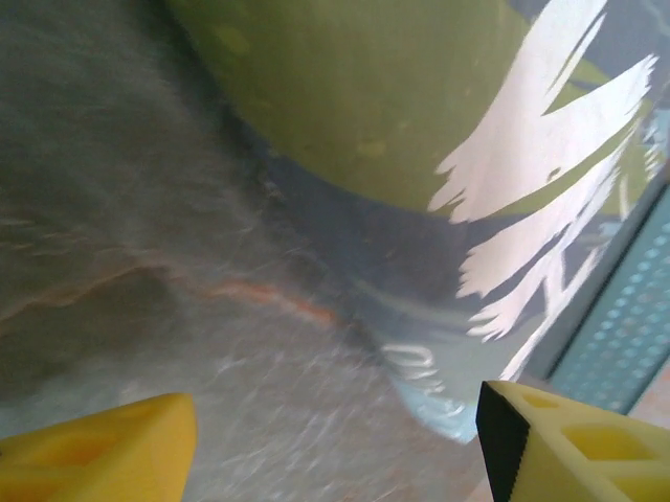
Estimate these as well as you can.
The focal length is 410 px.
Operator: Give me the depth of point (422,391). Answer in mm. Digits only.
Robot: 147
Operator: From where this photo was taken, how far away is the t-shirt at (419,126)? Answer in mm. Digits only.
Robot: 71
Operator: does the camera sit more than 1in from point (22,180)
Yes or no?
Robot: Yes
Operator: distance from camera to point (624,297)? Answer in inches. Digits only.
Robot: 17.3
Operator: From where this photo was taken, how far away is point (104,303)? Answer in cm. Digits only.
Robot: 9.2
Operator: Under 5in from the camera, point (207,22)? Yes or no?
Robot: Yes
